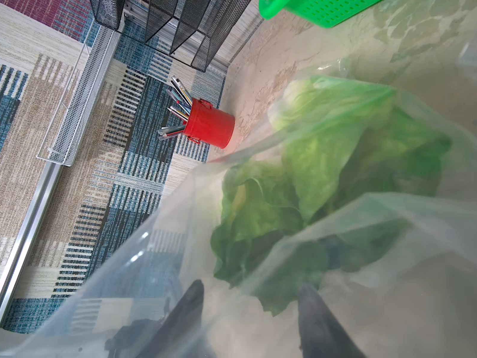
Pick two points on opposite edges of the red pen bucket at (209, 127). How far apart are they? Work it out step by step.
True size: about 8.4 cm
Edges: (205, 141), (214, 108)
Size in pixels = sqrt((214 - 205)^2 + (141 - 108)^2) = 34 px
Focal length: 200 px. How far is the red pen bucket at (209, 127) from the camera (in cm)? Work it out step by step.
Depth = focal length * true size / size in pixels = 200 * 8.4 / 34 = 49.4 cm
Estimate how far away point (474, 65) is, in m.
0.14
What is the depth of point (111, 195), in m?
0.63
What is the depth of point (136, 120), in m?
0.67
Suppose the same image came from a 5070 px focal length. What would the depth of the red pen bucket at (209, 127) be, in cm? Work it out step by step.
Depth = focal length * true size / size in pixels = 5070 * 8.4 / 34 = 1252.6 cm
